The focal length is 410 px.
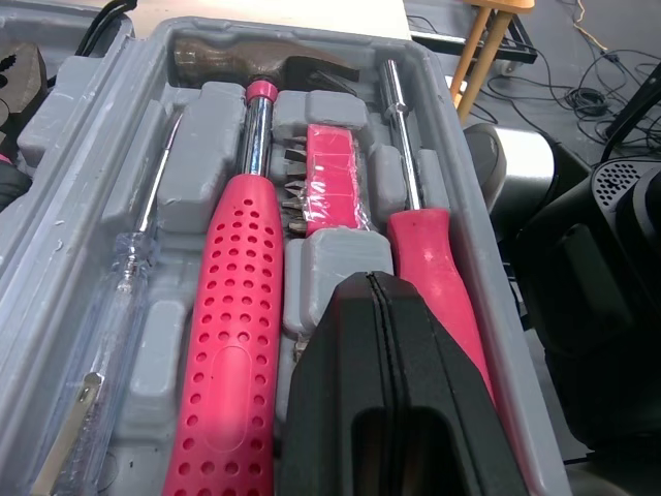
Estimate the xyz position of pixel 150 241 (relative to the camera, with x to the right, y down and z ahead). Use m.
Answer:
(-0.056, -0.002, 0.120)

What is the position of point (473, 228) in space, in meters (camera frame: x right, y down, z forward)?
(0.044, -0.006, 0.132)

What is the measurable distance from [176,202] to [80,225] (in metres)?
0.026

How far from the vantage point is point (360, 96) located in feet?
0.587

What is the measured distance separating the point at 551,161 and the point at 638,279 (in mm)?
142

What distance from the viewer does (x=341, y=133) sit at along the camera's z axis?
0.489ft

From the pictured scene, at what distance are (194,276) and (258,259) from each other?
0.087 ft

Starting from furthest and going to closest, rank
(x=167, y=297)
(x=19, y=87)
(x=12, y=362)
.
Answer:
(x=19, y=87)
(x=167, y=297)
(x=12, y=362)

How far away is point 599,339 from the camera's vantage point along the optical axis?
194mm

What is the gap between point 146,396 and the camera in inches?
3.66

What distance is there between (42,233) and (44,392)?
42mm

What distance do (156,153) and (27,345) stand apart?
73 millimetres

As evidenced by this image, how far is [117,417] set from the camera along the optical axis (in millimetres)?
93

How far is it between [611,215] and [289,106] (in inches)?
6.70

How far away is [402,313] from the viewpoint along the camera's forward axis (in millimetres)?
71

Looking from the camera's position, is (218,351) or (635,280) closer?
(218,351)

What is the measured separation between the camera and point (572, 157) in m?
0.301

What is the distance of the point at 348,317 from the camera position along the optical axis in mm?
70

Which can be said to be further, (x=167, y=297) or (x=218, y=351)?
(x=167, y=297)

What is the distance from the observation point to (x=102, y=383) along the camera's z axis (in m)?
0.094

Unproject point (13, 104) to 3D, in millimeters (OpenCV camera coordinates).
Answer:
(-107, -48, 131)

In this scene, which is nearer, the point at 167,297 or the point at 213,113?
the point at 167,297

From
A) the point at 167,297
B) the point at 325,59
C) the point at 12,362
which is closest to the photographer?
the point at 12,362
